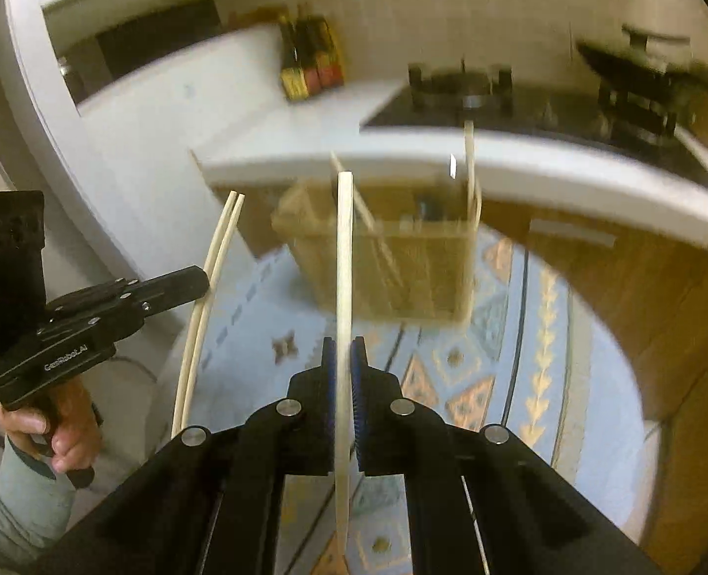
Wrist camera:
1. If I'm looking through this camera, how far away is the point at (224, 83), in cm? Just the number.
54.7
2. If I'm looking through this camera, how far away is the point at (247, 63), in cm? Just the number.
58.3
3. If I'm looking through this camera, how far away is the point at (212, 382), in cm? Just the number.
35.4
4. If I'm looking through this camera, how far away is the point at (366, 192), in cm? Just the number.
29.6
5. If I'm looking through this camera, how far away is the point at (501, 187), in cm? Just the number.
34.5
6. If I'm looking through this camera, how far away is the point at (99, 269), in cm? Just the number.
66.3
